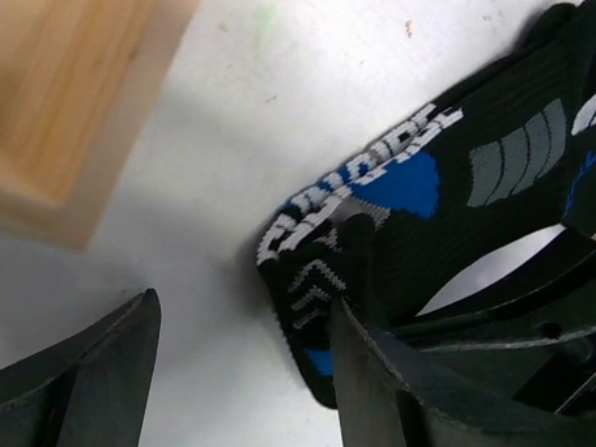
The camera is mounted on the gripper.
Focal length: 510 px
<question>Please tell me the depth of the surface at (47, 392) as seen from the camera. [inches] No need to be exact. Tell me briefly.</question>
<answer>Depth: 3 inches.</answer>
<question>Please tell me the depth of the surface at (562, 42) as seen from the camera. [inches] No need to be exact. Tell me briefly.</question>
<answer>Depth: 9 inches.</answer>
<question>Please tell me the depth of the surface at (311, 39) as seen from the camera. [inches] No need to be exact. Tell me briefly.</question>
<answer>Depth: 6 inches.</answer>
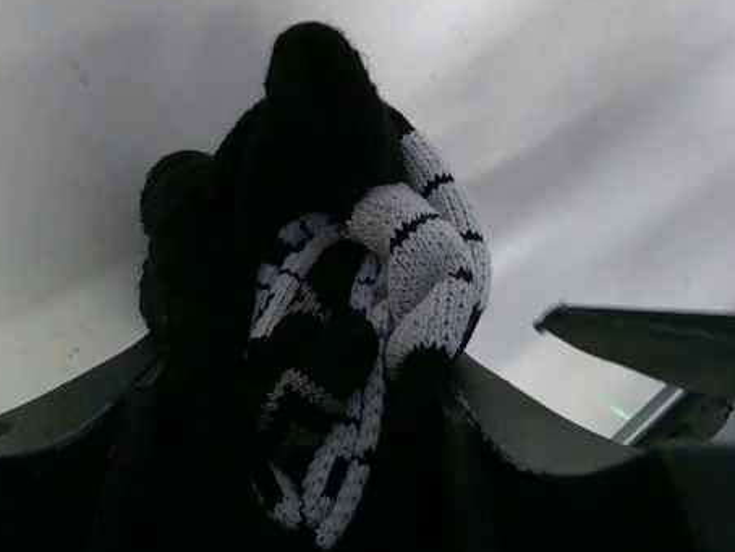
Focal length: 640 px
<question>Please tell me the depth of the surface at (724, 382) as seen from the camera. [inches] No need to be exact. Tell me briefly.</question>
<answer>Depth: 7 inches.</answer>
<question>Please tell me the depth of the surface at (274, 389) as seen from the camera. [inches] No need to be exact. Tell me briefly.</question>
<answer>Depth: 4 inches.</answer>
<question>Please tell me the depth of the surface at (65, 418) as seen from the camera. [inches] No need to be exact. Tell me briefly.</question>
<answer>Depth: 3 inches.</answer>
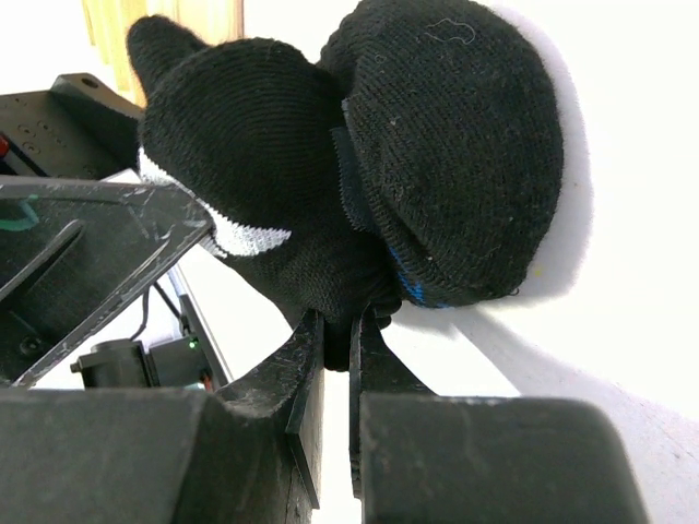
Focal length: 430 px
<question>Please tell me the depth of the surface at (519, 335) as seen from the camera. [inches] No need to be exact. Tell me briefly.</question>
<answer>Depth: 5 inches.</answer>
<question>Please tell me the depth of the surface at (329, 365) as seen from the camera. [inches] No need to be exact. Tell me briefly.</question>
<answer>Depth: 4 inches.</answer>
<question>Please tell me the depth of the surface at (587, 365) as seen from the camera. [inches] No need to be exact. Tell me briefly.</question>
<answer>Depth: 4 inches.</answer>
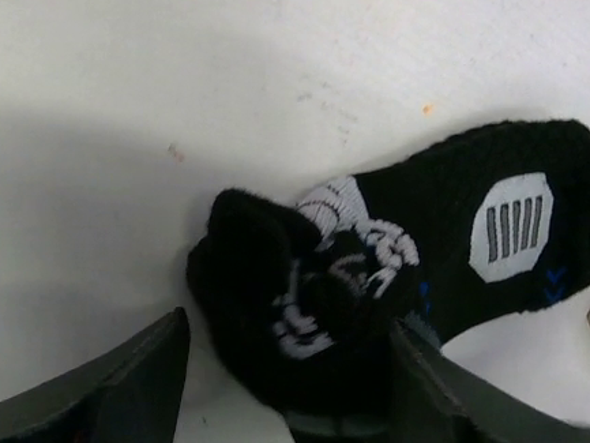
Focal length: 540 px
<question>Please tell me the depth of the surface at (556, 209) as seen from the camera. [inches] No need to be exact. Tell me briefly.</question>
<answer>Depth: 9 inches.</answer>
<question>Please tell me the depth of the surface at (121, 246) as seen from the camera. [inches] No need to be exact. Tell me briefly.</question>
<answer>Depth: 6 inches.</answer>
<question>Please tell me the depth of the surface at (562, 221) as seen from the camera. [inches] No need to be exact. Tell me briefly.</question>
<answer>Depth: 9 inches.</answer>
